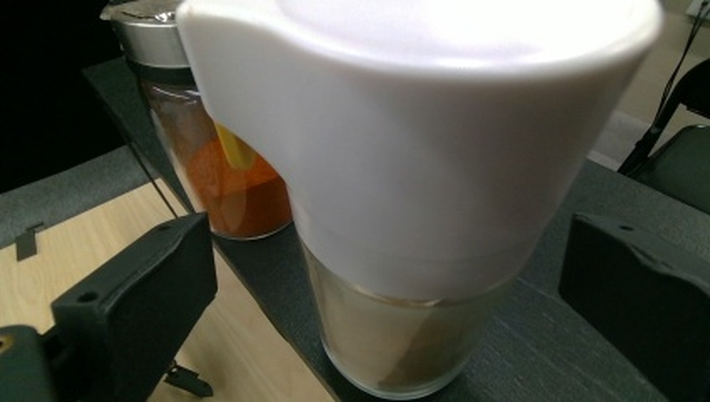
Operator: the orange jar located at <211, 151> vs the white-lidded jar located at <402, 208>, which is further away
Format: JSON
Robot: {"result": "orange jar"}
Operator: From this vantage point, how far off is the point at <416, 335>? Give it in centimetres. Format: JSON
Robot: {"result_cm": 10.0}
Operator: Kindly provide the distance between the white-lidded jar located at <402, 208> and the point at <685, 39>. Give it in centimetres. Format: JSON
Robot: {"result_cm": 169.0}
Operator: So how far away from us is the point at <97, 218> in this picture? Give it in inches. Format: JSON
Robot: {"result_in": 19.7}
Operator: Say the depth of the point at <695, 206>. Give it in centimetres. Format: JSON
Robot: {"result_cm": 81.0}
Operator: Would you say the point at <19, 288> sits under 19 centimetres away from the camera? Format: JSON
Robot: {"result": false}
